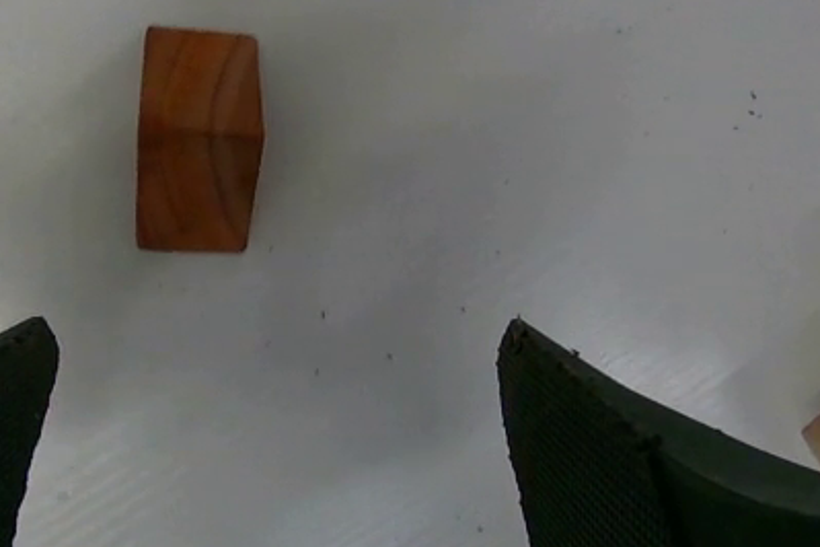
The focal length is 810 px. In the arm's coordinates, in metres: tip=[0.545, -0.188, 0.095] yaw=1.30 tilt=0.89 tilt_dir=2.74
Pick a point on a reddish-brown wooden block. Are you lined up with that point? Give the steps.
Reddish-brown wooden block: at (202, 103)
Where the gripper would land if it went straight down: (238, 304)
Error right in the image ~ -0.012 m
Error up in the image ~ 0.051 m
Image right, in the arm's axes = (cos(yaw), sin(yaw)) = (cos(1.30), sin(1.30)) = (0.267, 0.964)
Image up, in the arm's axes = (-sin(yaw), cos(yaw)) = (-0.964, 0.267)
Move = error right * image right + error up * image up = -0.012 * (0.267, 0.964) + 0.051 * (-0.964, 0.267) = (-0.052, 0.002) m
Target = tip + move = (0.545, -0.188) + (-0.052, 0.002) = (0.493, -0.186) m
Length of the move = sqrt((-0.052)**2 + 0.002**2) = 0.052 m
Lined up (within 0.02 m)? 0.052 >= 0.02, so no
